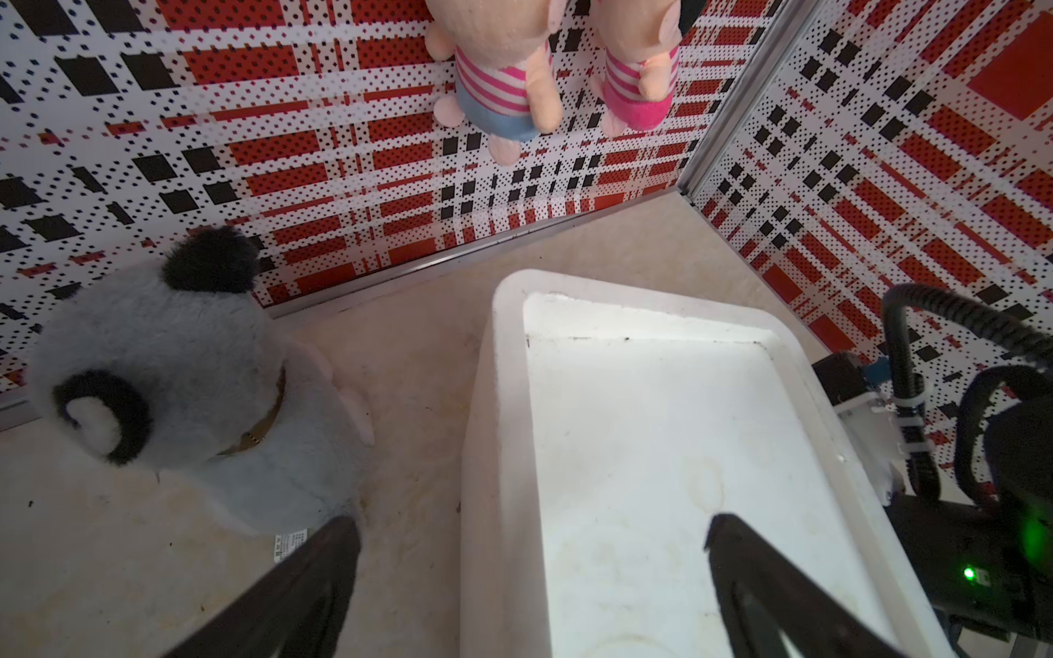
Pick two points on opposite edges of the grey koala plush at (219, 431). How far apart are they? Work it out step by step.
Physical size ≈ 21.2 cm
Edges: (108, 276), (291, 531)
Apparent size = √((291 - 108)² + (531 - 276)²) = 314 px
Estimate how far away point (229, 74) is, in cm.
27.7
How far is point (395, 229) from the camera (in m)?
0.496
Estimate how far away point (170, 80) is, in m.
0.261
